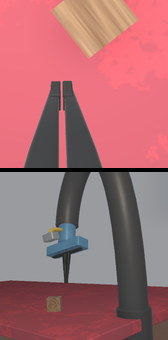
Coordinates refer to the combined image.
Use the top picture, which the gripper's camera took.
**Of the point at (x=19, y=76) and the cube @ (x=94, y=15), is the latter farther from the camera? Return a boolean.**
False

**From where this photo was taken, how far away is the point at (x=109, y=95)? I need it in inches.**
I'd say 8.4 in.

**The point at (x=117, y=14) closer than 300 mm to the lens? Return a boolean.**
True

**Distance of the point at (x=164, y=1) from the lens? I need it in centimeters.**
Looks like 19.4 cm.

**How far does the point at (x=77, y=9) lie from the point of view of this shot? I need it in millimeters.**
I'd say 162 mm.

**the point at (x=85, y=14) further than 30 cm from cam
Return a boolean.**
False

